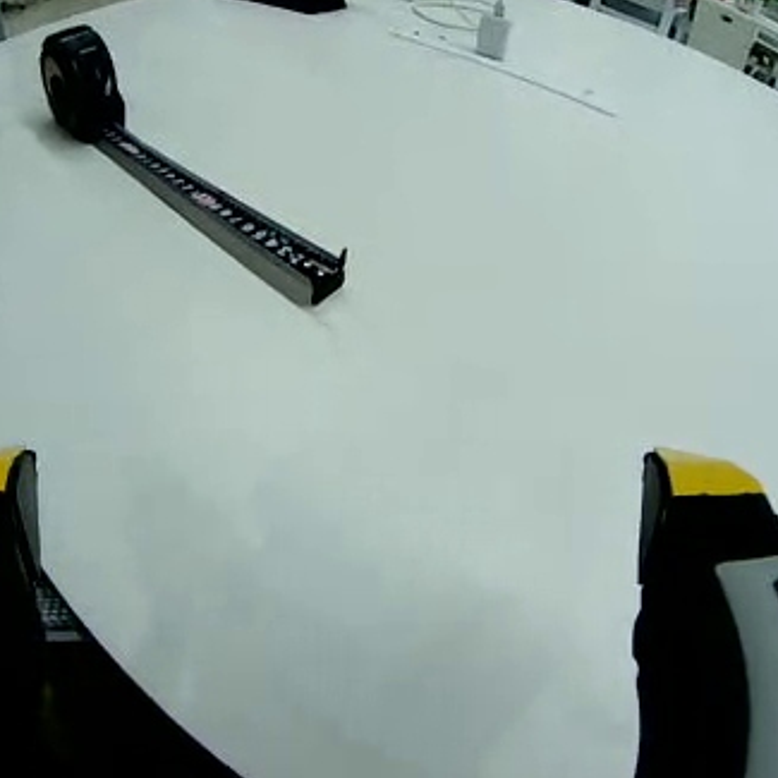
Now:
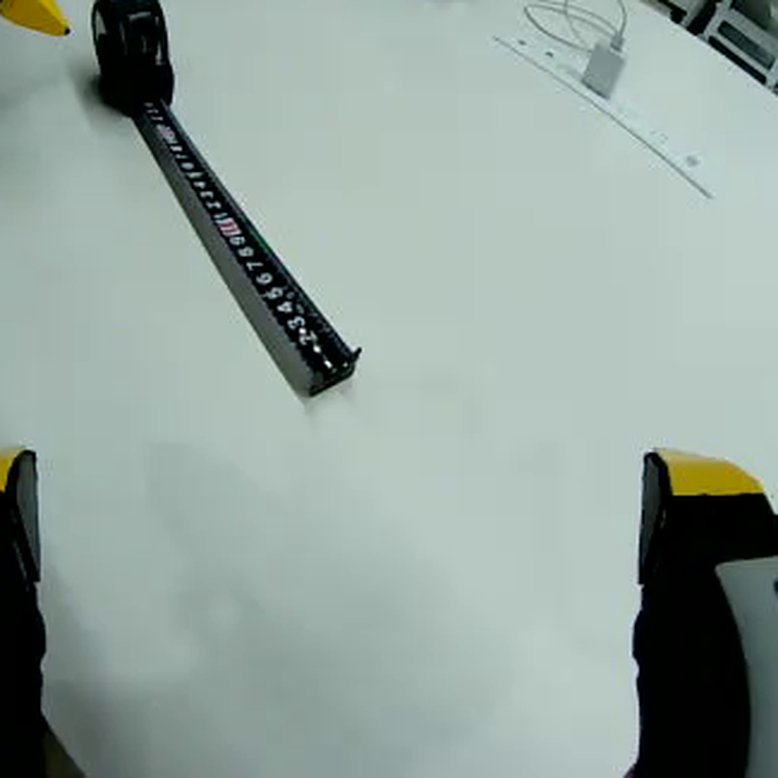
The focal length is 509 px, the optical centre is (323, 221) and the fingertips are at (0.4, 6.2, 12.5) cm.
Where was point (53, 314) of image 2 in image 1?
[61, 300]
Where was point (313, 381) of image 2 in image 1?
[310, 291]
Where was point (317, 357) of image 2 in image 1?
[309, 270]
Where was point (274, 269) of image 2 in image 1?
[253, 219]
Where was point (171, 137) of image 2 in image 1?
[133, 149]
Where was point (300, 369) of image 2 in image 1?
[296, 287]
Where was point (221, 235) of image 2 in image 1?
[199, 207]
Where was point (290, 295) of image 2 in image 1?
[273, 233]
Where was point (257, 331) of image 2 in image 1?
[249, 268]
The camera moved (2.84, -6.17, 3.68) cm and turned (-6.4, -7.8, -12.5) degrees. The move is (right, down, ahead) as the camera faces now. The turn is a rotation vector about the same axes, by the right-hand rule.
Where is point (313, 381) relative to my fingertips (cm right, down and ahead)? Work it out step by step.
Match in image 1: (310, 291)
Lens distortion: small
With the camera's turn undone = (310, 291) rotated by (6.4, 7.8, 12.5) degrees = (370, 237)
Shift in y = 237 - 381 = -144 px
Pixels from centre = 237 - 221 = 16 px
Depth = (focal length * move down - pixels from centre * move ahead) / shift = (509 * (-6.17) - 16 * 3.68) / (-144) = (-3140.53 - 58.88) / (-144) = -3199.41 / (-144) = 22.2 cm
Right of the camera ~ -0.4 cm
Down from the camera ~ 7.2 cm
Offset = (right, down, depth) - fingertips = (-0.4, 7.2, 22.2) - (0.4, 6.2, 12.5) = (-0.8, 1.0, 9.7) cm
If I closed now, would that point be between the fingertips? no
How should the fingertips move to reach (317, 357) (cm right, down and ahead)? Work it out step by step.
Match in image 1: (309, 270)
Lens distortion: small
With the camera's turn undone = (309, 270) rotated by (6.4, 7.8, 12.5) degrees = (374, 217)
Shift in y = 217 - 357 = -140 px
Pixels from centre = 217 - 221 = -4 px
Depth = (focal length * move down - pixels from centre * move ahead) / shift = (509 * (-6.17) - (-4) * 3.68) / (-140) = (-3140.53 - (-14.72)) / (-140) = -3125.81 / (-140) = 22.3 cm
Right of the camera ~ -0.3 cm
Down from the camera ~ 6.2 cm
Offset = (right, down, depth) - fingertips = (-0.3, 6.2, 22.3) - (0.4, 6.2, 12.5) = (-0.7, 0.0, 9.8) cm
If I closed now, would that point be between the fingertips? no
